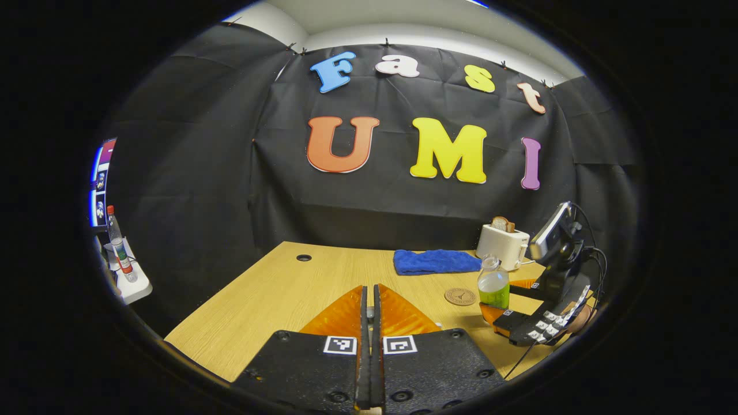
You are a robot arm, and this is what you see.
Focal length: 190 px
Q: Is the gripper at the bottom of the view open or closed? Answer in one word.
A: Closed
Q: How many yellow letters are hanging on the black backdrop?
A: Two yellow letters
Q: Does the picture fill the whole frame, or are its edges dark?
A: The edges are dark, with the scene showing inside a rounded fisheye view.
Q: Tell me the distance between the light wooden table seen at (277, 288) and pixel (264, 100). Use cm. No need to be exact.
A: Roughly 94 cm.
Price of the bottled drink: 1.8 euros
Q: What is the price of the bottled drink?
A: 1.8 euros
